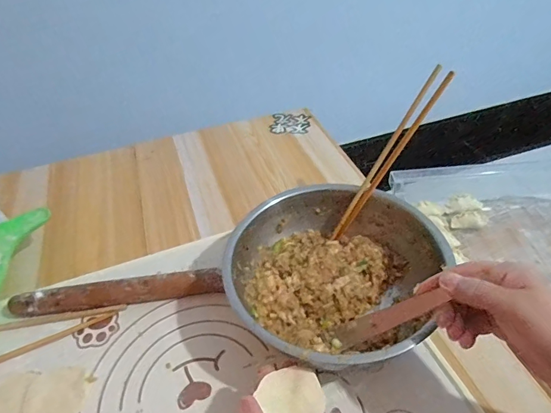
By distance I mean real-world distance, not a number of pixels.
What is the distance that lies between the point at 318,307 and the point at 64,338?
28.7 centimetres

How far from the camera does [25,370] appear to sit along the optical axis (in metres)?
0.423

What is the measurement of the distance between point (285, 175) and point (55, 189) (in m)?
0.377

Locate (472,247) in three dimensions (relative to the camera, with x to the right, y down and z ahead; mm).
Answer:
(304, 64, 623)

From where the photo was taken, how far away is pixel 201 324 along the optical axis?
0.455 meters

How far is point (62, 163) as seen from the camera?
713mm

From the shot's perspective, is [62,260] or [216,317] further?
[62,260]

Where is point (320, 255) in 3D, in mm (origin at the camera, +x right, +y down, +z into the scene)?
(53, 58, 473)

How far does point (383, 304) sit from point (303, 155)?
32.1 centimetres

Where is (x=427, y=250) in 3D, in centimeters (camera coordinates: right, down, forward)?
(16.6, 4.8, 43.8)

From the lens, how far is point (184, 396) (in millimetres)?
397

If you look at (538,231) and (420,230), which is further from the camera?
(538,231)

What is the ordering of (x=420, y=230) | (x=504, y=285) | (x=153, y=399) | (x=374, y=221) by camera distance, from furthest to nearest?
(x=374, y=221)
(x=420, y=230)
(x=153, y=399)
(x=504, y=285)

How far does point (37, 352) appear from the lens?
442 mm

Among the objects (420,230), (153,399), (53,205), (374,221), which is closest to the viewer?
(153,399)

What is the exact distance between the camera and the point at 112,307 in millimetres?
475

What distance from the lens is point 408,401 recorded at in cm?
38.1

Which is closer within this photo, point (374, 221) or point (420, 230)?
point (420, 230)

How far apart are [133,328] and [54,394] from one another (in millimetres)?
94

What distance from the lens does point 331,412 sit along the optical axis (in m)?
0.378

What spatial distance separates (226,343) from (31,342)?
22.0cm

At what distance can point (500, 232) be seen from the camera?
25.65 inches

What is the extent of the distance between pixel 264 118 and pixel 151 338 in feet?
1.615
